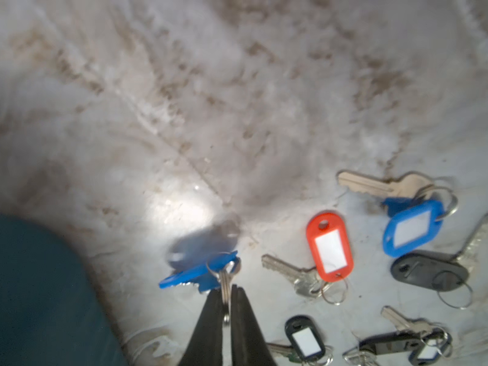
### Is it accurate to tell a viewer of this photo that the black-tagged key at pixel (393, 342) sits on the left side of the blue-tagged key at pixel (196, 275)? Answer in JSON.
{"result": "no"}

### Suppose the blue-tagged key at pixel (196, 275) is moved to where the black-tagged key at pixel (393, 342) now sits. Which way does it go in the image, left or right? Answer in JSON.
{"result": "right"}

